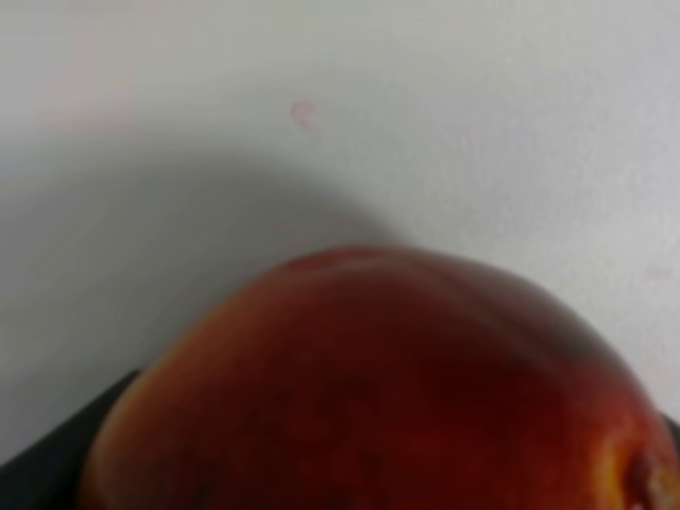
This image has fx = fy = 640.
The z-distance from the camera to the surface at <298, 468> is 73 millimeters.
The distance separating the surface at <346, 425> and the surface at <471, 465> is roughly 15 millimeters.
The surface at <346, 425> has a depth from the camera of 75 millimeters.
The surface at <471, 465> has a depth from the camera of 72 millimeters.
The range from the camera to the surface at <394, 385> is 77 millimeters.
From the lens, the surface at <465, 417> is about 75 millimeters away.
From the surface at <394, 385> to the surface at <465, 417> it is 9 millimeters.
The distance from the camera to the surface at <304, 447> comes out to 74 millimeters.
